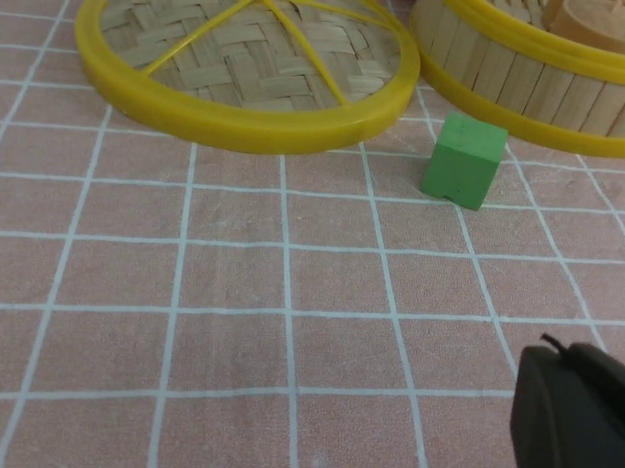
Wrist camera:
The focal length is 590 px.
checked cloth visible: yes
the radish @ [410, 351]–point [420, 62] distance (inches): no radish visible
